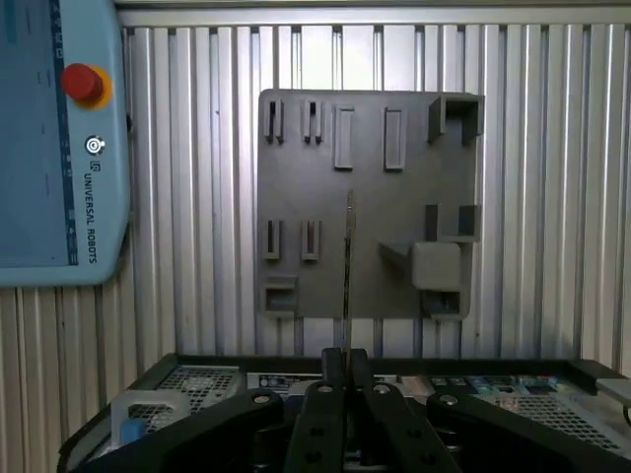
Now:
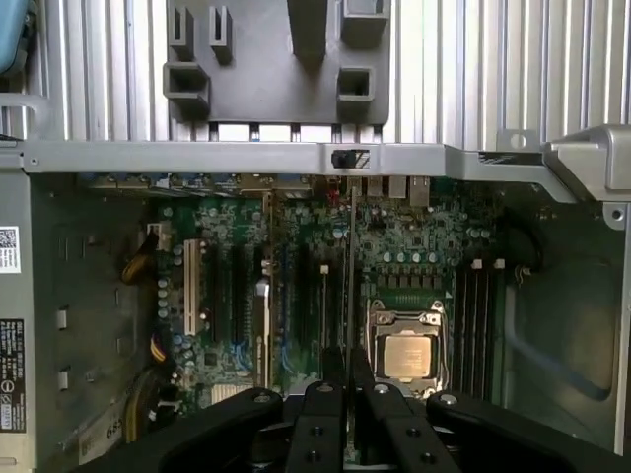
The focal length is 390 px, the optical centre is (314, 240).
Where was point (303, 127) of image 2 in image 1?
[385, 320]
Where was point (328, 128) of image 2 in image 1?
[410, 321]
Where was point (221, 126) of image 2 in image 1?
[306, 319]
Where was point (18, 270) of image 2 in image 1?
out of view
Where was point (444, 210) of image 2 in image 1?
hidden
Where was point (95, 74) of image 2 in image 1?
[183, 271]
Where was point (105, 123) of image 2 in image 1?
[193, 319]
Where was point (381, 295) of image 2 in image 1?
out of view
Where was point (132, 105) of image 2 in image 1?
[220, 301]
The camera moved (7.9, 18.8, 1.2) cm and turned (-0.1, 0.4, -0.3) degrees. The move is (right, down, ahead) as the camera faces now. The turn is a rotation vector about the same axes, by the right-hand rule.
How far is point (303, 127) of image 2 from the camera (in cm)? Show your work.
Match in image 1: (385, 320)
Lens distortion: small
Without the rotation = (385, 320) rotated by (0.1, -0.4, 0.3) degrees = (382, 320)
Shift in y = 320 - 127 = 193 px
Pixels from centre = 320 - 240 = 80 px
Depth = (focal length * move down - pixels from centre * move ahead) / shift = (390 * 18.8 - 80 * 1.2) / 193 = (7332 - 96) / 193 = 7236 / 193 = 37.5 cm
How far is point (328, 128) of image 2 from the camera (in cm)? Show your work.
Match in image 1: (410, 321)
Lens distortion: small
Without the rotation = (410, 321) rotated by (0.1, -0.4, 0.3) degrees = (407, 321)
Shift in y = 321 - 128 = 193 px
Pixels from centre = 321 - 240 = 81 px
Depth = (focal length * move down - pixels from centre * move ahead) / shift = (390 * 18.8 - 81 * 1.2) / 193 = (7332 - 97.2) / 193 = 7234.8 / 193 = 37.5 cm
